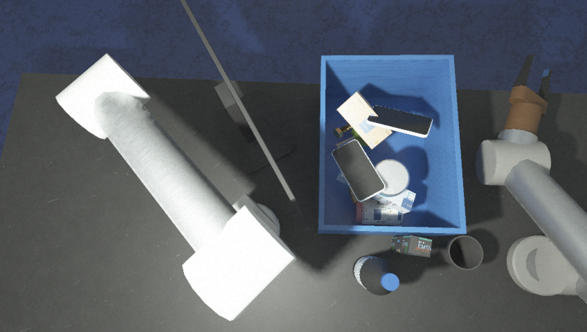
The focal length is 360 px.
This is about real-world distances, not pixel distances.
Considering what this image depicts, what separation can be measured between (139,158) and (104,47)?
5.498ft

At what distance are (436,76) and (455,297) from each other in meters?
0.560

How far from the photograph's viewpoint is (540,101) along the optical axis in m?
0.887

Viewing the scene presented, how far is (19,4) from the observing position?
79.24 inches

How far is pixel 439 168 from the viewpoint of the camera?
2.854 ft

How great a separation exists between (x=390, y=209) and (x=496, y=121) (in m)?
0.411

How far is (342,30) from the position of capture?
1856mm

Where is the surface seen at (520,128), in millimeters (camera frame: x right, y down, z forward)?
(539, -89, 853)

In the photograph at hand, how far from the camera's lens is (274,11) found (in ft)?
6.247

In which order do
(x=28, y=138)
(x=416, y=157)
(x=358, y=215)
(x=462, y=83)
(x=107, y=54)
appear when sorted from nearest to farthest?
(x=107, y=54)
(x=358, y=215)
(x=416, y=157)
(x=28, y=138)
(x=462, y=83)

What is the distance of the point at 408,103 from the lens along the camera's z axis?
1.026 metres

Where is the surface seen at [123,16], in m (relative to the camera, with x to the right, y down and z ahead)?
(-0.923, -0.814, 1.955)

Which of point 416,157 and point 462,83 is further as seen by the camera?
point 462,83

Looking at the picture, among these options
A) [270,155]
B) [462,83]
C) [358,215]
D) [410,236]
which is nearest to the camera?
[270,155]

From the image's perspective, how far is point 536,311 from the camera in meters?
0.892

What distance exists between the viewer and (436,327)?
89.8 cm

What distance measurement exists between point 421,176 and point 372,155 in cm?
14.3

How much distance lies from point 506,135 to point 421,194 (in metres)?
0.249

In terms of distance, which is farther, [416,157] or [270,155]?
[416,157]

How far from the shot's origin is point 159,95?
1.082 m

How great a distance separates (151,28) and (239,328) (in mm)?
1654

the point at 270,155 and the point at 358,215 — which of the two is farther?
the point at 358,215

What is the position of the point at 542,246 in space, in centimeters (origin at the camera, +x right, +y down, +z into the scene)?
(55.0, 17.8, 79.5)
